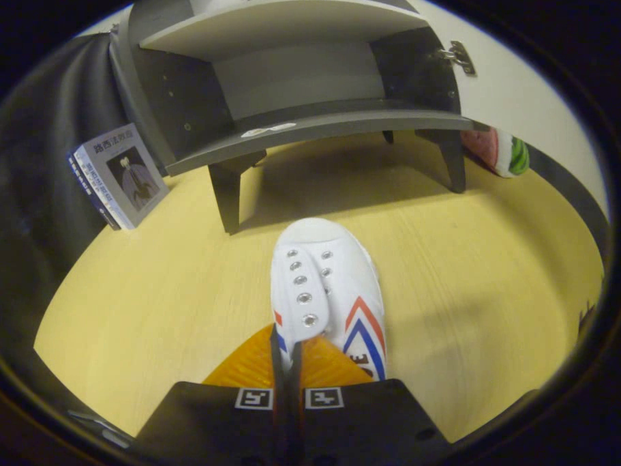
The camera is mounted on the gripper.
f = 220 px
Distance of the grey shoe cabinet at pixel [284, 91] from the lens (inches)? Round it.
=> It's 16 inches away.
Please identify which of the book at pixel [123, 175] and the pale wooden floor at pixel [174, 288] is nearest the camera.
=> The pale wooden floor sits closer.
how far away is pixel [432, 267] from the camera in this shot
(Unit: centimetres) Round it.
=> Close to 18 centimetres.
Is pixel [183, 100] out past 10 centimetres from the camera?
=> Yes.
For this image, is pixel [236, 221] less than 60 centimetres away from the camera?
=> Yes.
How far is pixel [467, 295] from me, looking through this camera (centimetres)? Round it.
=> 15 centimetres.
